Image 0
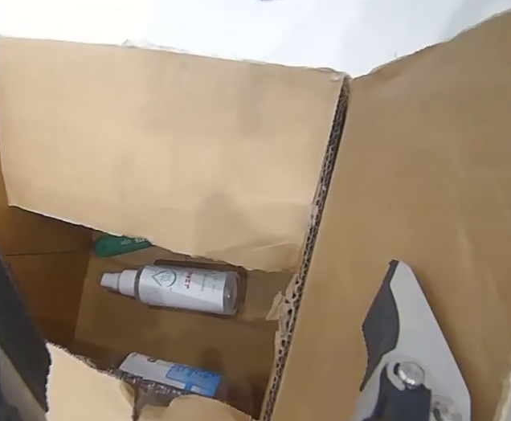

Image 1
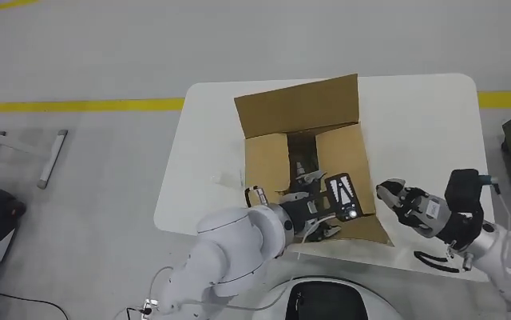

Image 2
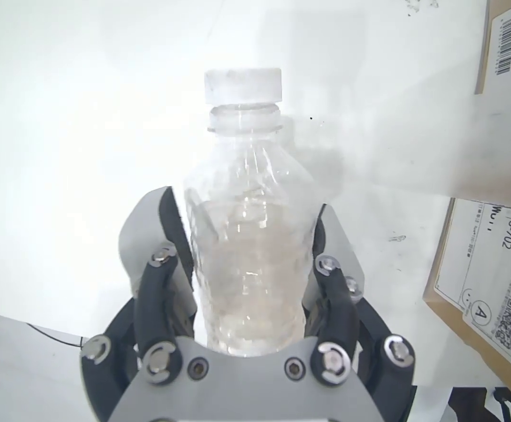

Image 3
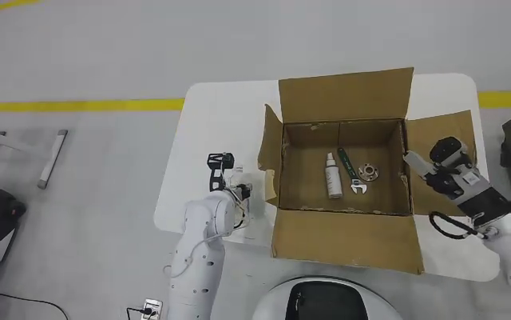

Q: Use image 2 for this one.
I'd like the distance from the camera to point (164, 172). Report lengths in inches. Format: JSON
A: {"estimate_in": 6.9}
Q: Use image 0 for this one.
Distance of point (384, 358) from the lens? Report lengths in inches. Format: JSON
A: {"estimate_in": 3.6}
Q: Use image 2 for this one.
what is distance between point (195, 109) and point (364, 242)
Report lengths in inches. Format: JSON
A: {"estimate_in": 6.5}
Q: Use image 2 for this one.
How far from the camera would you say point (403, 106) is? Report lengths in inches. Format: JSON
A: {"estimate_in": 6.1}
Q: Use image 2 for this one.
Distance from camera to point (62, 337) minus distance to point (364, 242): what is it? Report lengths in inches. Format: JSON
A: {"estimate_in": 32.2}
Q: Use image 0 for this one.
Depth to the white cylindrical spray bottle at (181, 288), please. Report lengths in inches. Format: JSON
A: {"estimate_in": 13.3}
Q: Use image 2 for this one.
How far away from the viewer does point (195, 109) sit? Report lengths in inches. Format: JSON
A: {"estimate_in": 6.4}
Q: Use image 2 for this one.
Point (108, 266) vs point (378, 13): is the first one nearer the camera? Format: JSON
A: {"estimate": false}
